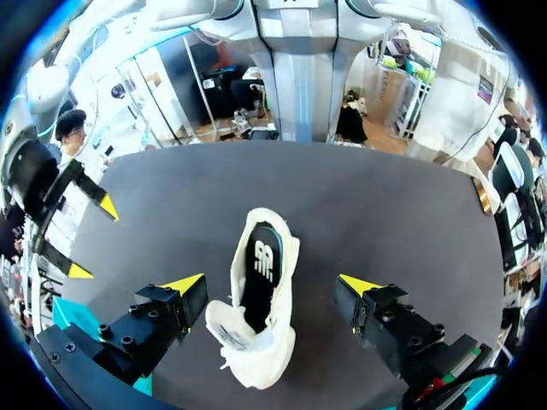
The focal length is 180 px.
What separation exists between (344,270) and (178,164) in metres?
0.527

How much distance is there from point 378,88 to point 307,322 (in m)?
2.064

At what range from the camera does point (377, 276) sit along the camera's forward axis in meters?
0.278

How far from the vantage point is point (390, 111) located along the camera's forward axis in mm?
1474

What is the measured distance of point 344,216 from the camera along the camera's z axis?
0.348 meters

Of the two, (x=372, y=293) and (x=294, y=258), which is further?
(x=294, y=258)

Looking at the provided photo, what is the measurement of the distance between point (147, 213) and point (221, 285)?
30.2 cm

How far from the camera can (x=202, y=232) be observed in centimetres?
36.7

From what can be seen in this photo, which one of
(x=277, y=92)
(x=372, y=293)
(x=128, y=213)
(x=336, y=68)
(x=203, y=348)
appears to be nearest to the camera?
(x=372, y=293)

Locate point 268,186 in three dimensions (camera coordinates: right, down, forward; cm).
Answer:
(-0.7, -5.1, 40.7)

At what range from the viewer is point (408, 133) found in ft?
4.693

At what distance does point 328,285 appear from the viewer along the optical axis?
0.286 metres

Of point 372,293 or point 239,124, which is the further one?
point 239,124

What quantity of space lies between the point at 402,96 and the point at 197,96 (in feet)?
7.319

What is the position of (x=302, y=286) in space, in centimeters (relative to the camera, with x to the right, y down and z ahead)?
(5.4, 13.5, 29.1)

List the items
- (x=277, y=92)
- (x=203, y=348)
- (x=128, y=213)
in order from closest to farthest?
(x=203, y=348), (x=128, y=213), (x=277, y=92)

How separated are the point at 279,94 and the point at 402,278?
2.519 ft

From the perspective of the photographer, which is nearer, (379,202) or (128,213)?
(379,202)

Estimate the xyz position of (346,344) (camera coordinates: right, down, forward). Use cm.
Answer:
(12.8, 23.2, 22.6)

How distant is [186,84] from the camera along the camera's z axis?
54.27 inches

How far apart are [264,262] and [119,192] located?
61.1 cm

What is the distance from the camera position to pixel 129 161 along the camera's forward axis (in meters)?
0.574

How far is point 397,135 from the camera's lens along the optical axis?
60.64 inches
